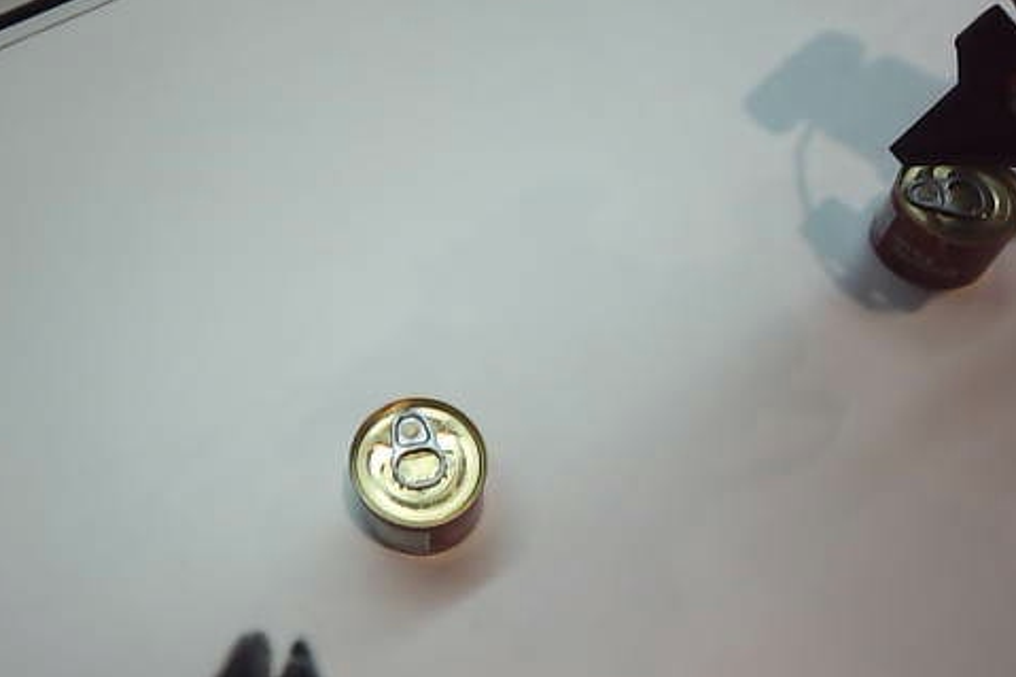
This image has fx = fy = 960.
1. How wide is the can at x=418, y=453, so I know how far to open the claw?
~4.8 cm
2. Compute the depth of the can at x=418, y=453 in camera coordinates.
~34.6 cm
